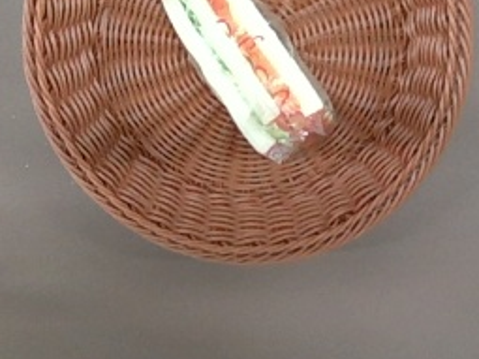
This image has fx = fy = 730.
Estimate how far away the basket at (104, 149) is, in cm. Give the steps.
Actual size ≈ 29.0 cm
Edges: (23, 31), (472, 31)
Size in pixels = 472 − 23 = 449 px
Distance from the camera = focal length × actual size / size in pixels = 730 × 29.0 / 449 = 47.1 cm
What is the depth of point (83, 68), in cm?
51.0
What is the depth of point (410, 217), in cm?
57.1
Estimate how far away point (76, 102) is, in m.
0.505
